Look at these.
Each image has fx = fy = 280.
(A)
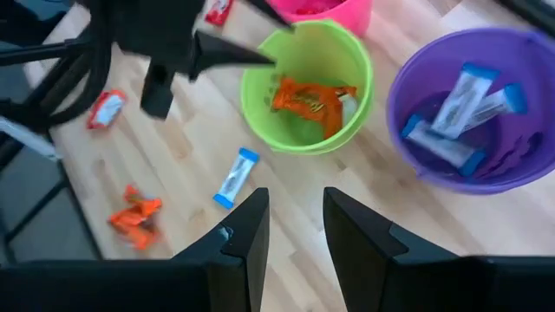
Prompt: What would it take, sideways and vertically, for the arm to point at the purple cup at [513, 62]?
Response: Right: 21.6 cm, then up: 4.4 cm

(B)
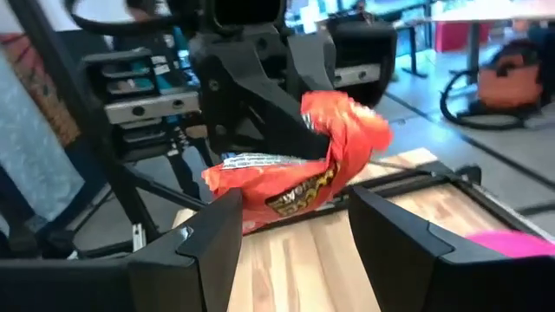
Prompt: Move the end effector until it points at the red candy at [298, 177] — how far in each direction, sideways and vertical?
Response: Left: 0.2 cm, then up: 1.1 cm

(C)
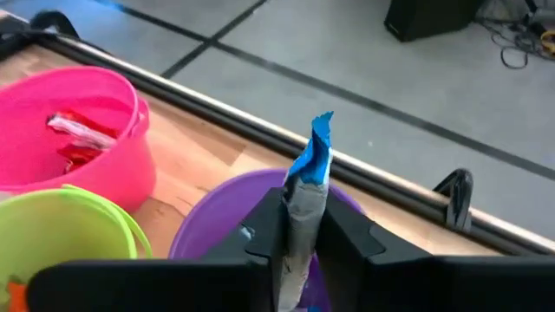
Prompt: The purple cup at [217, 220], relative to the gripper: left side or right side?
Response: Left

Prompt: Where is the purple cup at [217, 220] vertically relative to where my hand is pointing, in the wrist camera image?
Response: Down: 7.5 cm

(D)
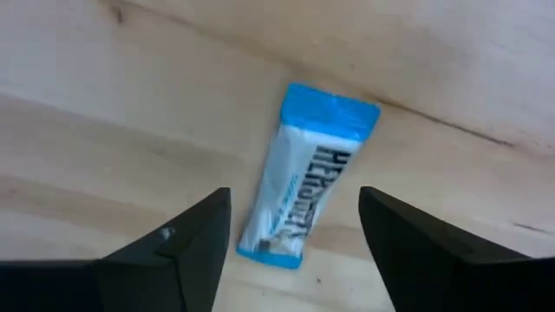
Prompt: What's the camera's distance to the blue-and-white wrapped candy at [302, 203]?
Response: 12.0 cm

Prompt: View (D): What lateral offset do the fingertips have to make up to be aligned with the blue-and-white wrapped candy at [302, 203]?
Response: Right: 0.1 cm

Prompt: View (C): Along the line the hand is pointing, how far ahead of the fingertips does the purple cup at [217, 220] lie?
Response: 10.1 cm

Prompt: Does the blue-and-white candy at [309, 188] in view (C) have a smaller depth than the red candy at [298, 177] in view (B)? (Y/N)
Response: Y

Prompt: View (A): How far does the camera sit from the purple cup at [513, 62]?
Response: 26.6 cm

